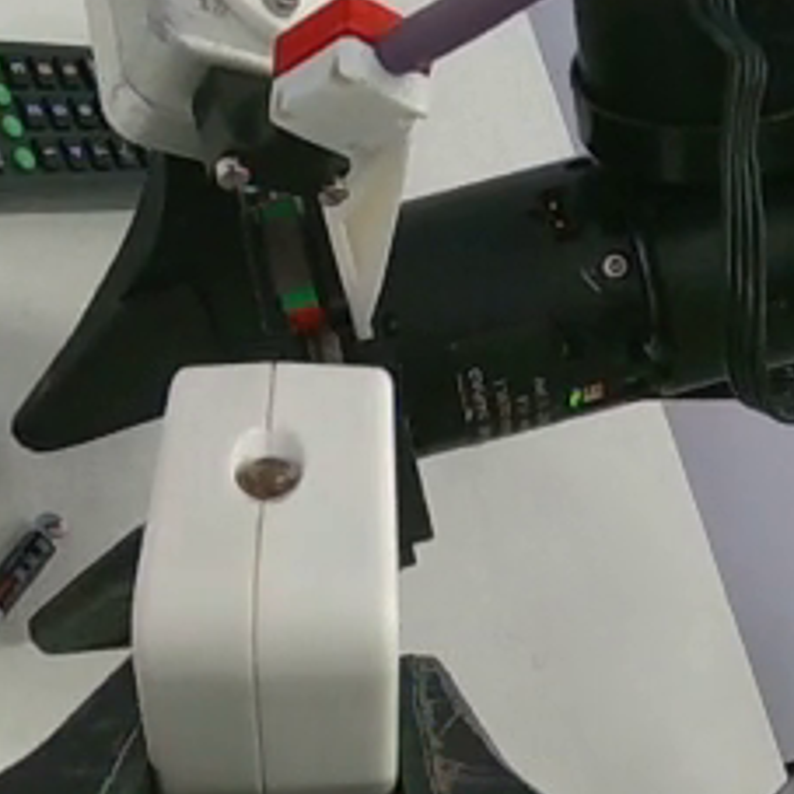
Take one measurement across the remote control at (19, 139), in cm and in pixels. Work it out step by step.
Real size: about 5.0 cm
Endpoints: (19, 43), (19, 211)
Size in the image = 211 - 43 = 168 px
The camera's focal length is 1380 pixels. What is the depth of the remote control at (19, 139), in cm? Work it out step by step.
Depth = focal length * real size / size in the image = 1380 * 5.0 / 168 = 41.1 cm
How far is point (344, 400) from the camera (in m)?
0.108
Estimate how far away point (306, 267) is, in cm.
26.3
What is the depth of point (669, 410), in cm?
85.0
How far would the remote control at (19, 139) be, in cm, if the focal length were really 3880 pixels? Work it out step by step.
Depth = focal length * real size / size in the image = 3880 * 5.0 / 168 = 115.5 cm
